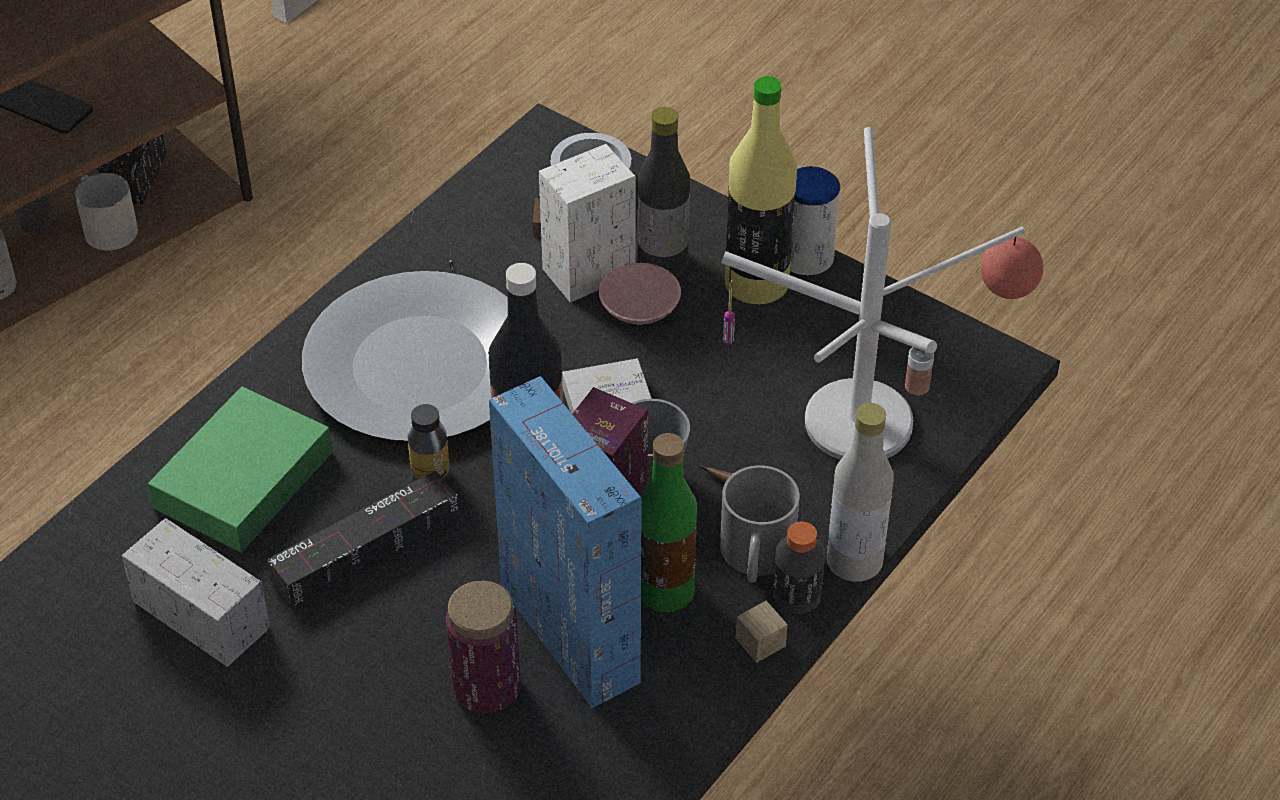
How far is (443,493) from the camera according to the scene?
8.230ft

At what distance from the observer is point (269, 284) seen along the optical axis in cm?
381.4

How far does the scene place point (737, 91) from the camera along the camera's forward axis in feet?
13.590

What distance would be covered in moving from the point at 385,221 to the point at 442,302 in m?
1.205

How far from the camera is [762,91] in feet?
8.363

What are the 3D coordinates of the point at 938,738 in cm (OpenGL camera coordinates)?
(41.0, -46.5, -322.4)

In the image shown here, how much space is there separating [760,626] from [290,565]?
49.2 centimetres

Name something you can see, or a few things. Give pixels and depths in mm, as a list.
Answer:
- ball (1012, 268): 2479 mm
- box (196, 591): 2367 mm

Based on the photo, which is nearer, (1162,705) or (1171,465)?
(1162,705)

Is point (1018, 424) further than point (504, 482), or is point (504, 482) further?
point (1018, 424)

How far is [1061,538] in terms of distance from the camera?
11.358ft

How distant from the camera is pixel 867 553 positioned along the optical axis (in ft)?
8.018

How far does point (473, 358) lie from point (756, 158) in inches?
15.64

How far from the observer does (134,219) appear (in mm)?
3849

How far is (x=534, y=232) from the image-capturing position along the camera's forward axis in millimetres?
2824

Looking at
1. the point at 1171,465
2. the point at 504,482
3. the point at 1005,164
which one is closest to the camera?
the point at 504,482

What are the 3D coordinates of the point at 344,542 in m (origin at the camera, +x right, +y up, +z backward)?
(-0.310, -0.149, -2.463)

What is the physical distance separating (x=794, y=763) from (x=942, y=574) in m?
0.399
